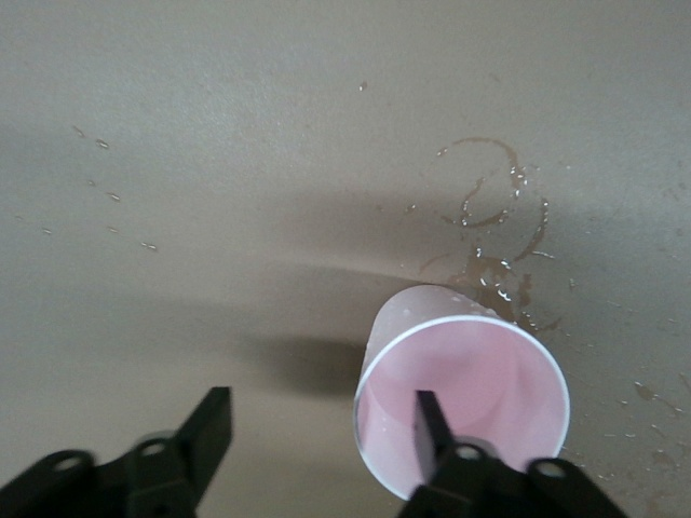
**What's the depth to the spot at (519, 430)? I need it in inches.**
Judging by eye, the spot at (519, 430) is 6.7 inches from the camera.

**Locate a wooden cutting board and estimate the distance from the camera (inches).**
I can't tell, because I don't see any wooden cutting board.

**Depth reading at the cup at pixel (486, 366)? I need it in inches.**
Relative to the camera, the cup at pixel (486, 366) sits at a depth of 8.5 inches.

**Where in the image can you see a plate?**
This image doesn't seem to have a plate in it.

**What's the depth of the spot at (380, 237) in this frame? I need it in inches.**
Relative to the camera, the spot at (380, 237) sits at a depth of 8.5 inches.

